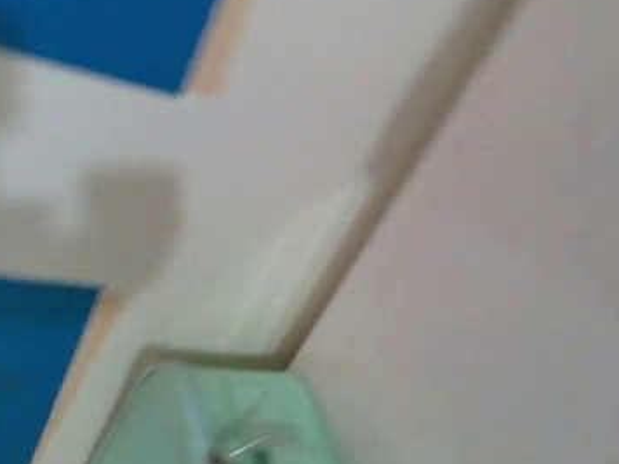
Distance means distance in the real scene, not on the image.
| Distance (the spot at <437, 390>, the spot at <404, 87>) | 0.153 m |
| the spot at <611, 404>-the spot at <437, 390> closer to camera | the spot at <611, 404> |
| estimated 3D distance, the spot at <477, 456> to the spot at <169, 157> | 0.199 m |
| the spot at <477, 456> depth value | 0.306 m |
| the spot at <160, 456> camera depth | 0.366 m |
